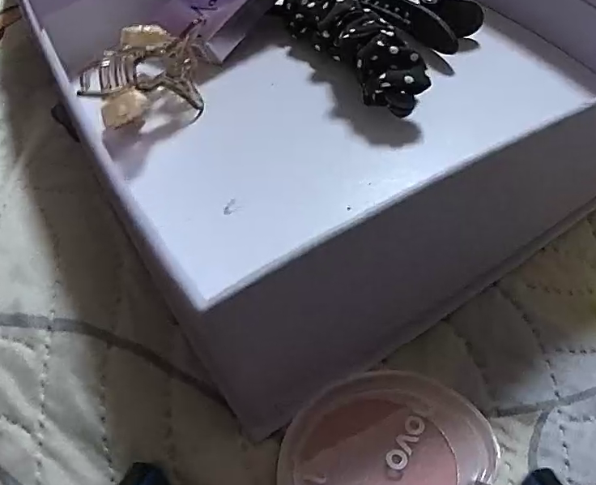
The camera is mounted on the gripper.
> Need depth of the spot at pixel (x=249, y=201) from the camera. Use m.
0.161m from the camera.
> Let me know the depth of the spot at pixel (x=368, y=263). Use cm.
Roughly 9.2cm from the viewpoint.
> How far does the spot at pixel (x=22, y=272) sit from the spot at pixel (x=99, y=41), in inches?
~5.9in
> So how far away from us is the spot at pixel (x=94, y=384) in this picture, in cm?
About 11.7cm.
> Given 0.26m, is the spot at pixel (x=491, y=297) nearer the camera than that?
yes
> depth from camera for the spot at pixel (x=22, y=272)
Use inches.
About 5.4in from the camera.
